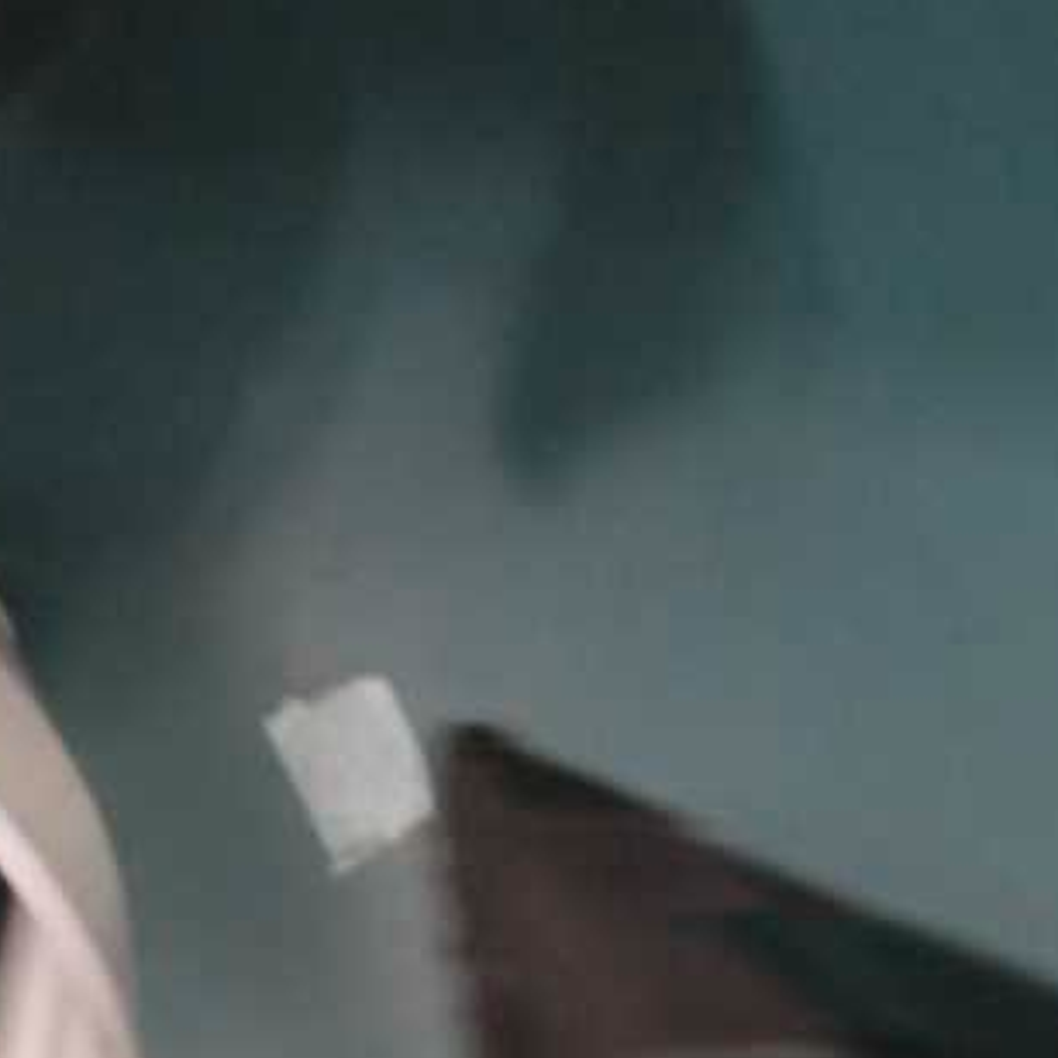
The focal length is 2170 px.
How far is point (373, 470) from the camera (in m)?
0.189
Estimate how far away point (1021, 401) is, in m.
0.183
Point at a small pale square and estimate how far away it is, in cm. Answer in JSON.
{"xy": [349, 770], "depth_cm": 20.1}
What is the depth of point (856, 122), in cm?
17.4
